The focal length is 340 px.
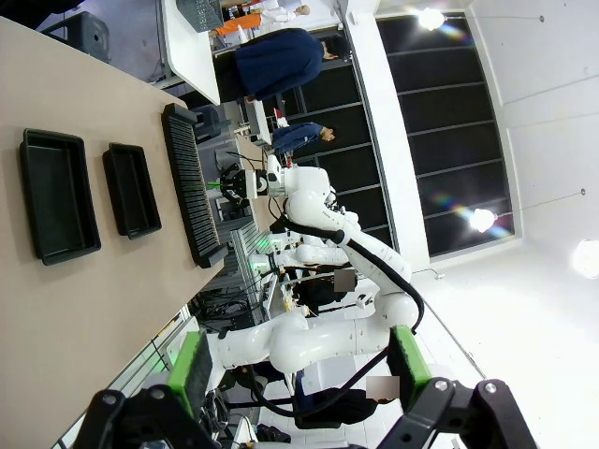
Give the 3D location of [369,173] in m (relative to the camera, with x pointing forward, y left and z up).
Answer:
(5.773, -1.216, 0.976)

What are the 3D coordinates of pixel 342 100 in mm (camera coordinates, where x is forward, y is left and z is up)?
(5555, -737, 2236)

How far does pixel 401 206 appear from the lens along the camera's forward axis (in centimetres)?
572.4

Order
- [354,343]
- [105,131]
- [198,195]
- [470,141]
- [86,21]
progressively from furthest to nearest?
1. [470,141]
2. [86,21]
3. [198,195]
4. [354,343]
5. [105,131]

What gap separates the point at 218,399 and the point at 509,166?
6280 mm

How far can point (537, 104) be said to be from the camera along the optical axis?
13.701ft

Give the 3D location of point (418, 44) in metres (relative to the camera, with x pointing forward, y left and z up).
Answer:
(5.253, -2.169, 3.365)

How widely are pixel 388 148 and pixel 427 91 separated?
1316mm

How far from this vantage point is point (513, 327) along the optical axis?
11.471 ft

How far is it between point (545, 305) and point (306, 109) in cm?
484.8

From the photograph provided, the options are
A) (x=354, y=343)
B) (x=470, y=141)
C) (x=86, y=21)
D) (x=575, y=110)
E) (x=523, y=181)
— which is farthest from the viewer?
(x=470, y=141)

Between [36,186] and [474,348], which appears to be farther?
[474,348]

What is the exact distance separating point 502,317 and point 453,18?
526.9 cm

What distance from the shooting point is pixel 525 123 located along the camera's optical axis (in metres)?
4.64

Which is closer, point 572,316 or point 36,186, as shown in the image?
point 36,186

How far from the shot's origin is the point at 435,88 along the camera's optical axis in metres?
5.38

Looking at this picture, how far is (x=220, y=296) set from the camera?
7.497ft

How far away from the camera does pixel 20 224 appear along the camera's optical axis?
33.9cm

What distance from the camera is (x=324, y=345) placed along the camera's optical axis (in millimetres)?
917

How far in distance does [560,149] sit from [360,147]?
3400mm

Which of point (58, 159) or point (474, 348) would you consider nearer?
point (58, 159)

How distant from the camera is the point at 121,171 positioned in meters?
0.63

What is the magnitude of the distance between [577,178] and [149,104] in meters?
5.37
